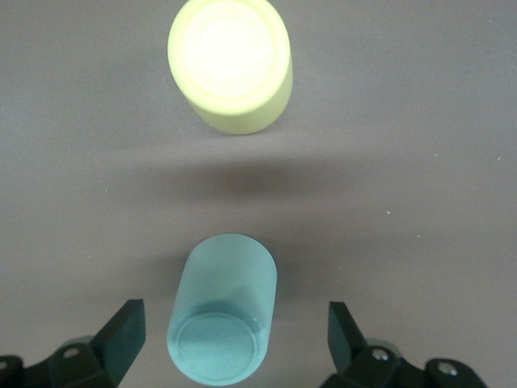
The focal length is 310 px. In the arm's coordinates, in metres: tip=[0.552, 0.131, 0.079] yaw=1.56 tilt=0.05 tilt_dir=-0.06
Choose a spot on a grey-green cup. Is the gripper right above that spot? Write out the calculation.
Grey-green cup: at (223, 320)
Spot straight below the gripper: (240, 304)
Offset right in the image ≈ -0.009 m
Offset up in the image ≈ -0.006 m
Image right, in the arm's axes = (cos(yaw), sin(yaw)) = (cos(1.56), sin(1.56)) = (0.011, 1.000)
Image up, in the arm's axes = (-sin(yaw), cos(yaw)) = (-1.000, 0.011)
Move = offset right · image right + offset up · image up = -0.009 · (0.011, 1.000) + (-0.006) · (-1.000, 0.011) = (0.006, -0.009) m
Goal = tip + move = (0.552, 0.131) + (0.006, -0.009) = (0.558, 0.122) m
Length of the move = √(0.006² + (-0.009)²) = 0.011 m
Lined up (within 0.02 m)? 0.011 < 0.02, so yes
